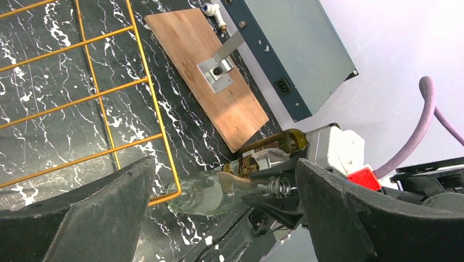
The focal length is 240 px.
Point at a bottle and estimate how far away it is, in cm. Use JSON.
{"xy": [215, 189], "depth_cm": 39.1}
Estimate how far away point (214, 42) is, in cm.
76.8
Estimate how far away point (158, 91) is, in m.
0.59
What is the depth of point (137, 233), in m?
0.12
